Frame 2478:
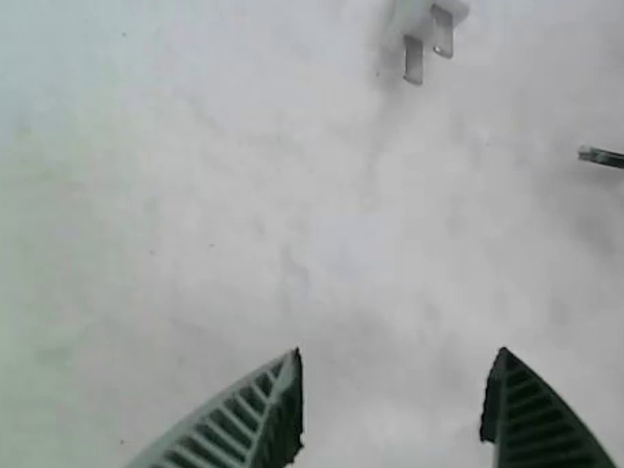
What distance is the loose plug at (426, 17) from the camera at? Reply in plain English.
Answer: Along the camera's viewing axis, the loose plug at (426, 17) is 0.163 m out.
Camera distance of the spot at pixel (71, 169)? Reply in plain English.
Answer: Seen from the camera, the spot at pixel (71, 169) lies at a depth of 0.197 m.
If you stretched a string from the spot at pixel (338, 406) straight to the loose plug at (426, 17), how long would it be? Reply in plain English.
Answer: The distance of the spot at pixel (338, 406) from the loose plug at (426, 17) is about 0.106 m.
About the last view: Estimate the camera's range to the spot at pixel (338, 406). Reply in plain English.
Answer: From the lens, the spot at pixel (338, 406) is about 0.164 m away.
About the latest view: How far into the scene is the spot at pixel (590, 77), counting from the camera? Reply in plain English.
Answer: Seen from the camera, the spot at pixel (590, 77) lies at a depth of 0.167 m.
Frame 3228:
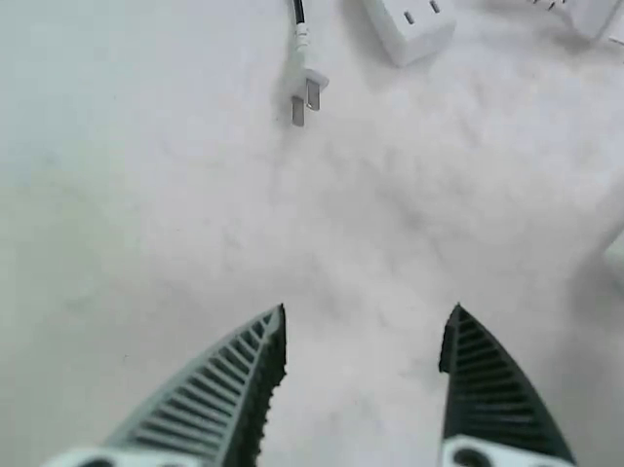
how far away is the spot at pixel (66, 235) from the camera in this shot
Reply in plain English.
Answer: The spot at pixel (66, 235) is at a depth of 0.214 m.
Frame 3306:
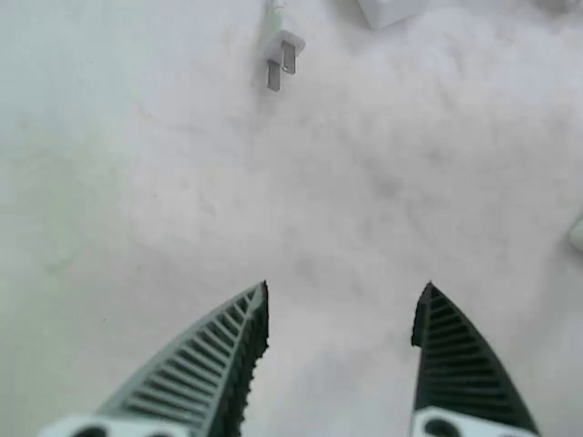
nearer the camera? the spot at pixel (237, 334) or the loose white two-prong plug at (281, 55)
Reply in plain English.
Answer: In the depth comparison of the spot at pixel (237, 334) and the loose white two-prong plug at (281, 55), the closer one is the spot at pixel (237, 334).
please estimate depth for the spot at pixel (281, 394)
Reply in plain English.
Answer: Relative to the camera, the spot at pixel (281, 394) sits at a depth of 0.176 m.
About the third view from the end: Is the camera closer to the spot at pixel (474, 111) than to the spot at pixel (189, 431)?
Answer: no
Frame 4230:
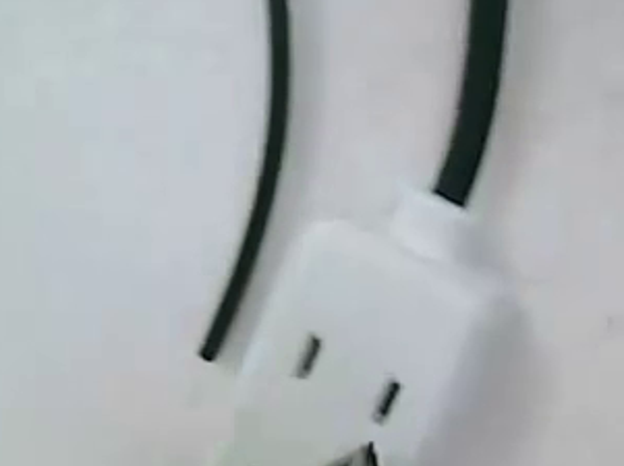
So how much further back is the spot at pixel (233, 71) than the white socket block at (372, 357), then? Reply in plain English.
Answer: The depth gap between the white socket block at (372, 357) and the farther spot at pixel (233, 71) is 0.024 m.
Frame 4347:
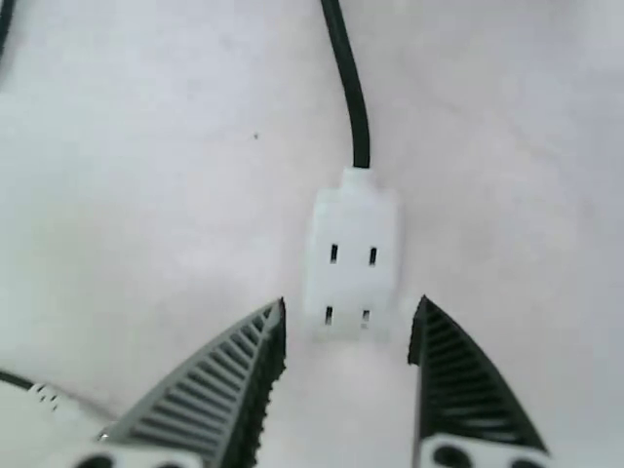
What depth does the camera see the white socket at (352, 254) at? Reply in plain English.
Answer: The z-distance from the camera to the white socket at (352, 254) is 0.157 m.
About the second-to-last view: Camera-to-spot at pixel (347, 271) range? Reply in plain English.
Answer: The z-distance from the camera to the spot at pixel (347, 271) is 0.119 m.
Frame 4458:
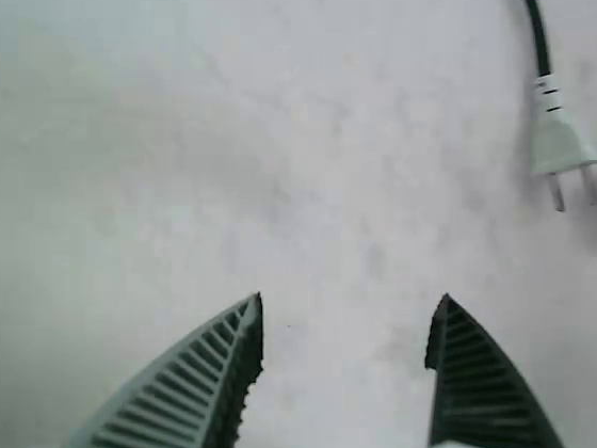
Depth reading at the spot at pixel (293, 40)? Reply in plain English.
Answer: The spot at pixel (293, 40) has a depth from the camera of 0.195 m.
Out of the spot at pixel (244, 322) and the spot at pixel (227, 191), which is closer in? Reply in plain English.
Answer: Checking the spot at pixel (244, 322) against the spot at pixel (227, 191), the one with less depth is the spot at pixel (244, 322).
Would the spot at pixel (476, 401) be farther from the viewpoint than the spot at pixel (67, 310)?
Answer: no
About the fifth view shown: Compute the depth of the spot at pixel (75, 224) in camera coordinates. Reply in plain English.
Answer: The photo places the spot at pixel (75, 224) at a depth of 0.161 m.
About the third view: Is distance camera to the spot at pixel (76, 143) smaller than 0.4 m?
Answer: yes
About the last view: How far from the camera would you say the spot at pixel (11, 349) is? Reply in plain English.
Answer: The camera depth at the spot at pixel (11, 349) is 0.223 m.
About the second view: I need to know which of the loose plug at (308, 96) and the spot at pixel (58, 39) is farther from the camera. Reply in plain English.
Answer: Checking the loose plug at (308, 96) against the spot at pixel (58, 39), the farther from the camera turns out to be the spot at pixel (58, 39).
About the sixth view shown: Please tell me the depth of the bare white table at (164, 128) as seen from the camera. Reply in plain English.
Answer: Along the camera's viewing axis, the bare white table at (164, 128) is 0.203 m out.
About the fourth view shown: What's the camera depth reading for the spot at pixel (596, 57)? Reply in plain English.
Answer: The camera sees the spot at pixel (596, 57) at a depth of 0.122 m.
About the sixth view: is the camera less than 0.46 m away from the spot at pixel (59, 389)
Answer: yes
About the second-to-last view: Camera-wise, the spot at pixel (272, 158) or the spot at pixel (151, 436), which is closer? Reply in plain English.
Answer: Out of the spot at pixel (272, 158) and the spot at pixel (151, 436), closest to the camera is the spot at pixel (151, 436).
